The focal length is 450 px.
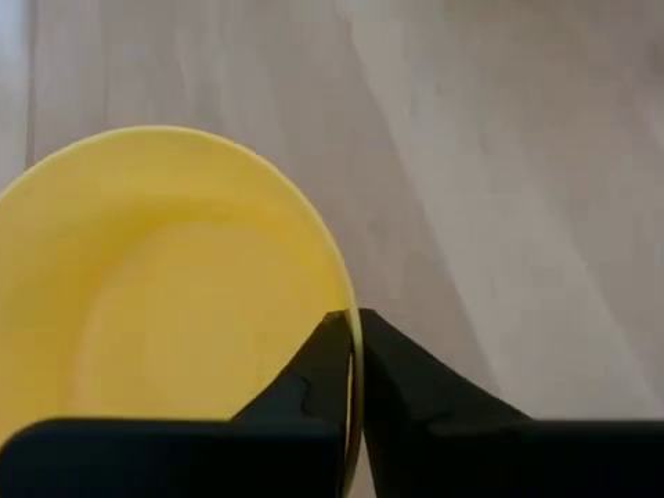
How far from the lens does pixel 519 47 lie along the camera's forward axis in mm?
216

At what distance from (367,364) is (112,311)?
9.3 cm

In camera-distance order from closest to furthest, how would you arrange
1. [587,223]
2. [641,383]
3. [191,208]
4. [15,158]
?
[191,208]
[641,383]
[587,223]
[15,158]

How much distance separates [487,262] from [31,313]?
159 millimetres

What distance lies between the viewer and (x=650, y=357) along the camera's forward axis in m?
0.157

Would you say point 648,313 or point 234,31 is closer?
point 648,313

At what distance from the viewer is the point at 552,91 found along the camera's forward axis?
0.204 m

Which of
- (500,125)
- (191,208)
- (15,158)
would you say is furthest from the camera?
(15,158)

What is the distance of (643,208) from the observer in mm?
177

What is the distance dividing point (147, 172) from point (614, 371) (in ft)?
0.539

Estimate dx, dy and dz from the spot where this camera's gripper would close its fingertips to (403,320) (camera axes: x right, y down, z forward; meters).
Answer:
(0.024, 0.008, 0.066)

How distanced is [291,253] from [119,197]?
53 millimetres

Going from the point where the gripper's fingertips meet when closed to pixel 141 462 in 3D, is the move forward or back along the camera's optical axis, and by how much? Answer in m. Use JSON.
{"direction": "back", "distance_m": 0.075}

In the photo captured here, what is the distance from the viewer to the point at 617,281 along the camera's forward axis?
169 millimetres

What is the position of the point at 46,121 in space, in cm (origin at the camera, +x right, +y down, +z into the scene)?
(-16.9, -7.5, 25.2)

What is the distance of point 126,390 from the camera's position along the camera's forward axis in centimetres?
13.3

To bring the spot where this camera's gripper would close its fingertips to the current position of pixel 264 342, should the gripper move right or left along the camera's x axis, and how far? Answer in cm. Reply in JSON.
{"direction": "left", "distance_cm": 2.3}

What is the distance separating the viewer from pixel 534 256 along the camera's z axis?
177 millimetres

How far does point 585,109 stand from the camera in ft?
0.648

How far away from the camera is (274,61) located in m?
0.239

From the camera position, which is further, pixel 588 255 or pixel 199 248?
pixel 588 255

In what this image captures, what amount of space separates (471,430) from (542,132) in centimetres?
18.1

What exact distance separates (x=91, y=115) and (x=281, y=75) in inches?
4.43

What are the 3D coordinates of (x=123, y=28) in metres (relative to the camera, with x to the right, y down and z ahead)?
(-0.131, -0.138, 0.272)

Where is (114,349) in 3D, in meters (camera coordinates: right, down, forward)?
(-0.069, 0.032, 0.136)

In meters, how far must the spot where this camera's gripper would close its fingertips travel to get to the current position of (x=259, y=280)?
0.035

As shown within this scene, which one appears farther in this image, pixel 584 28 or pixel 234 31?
pixel 234 31
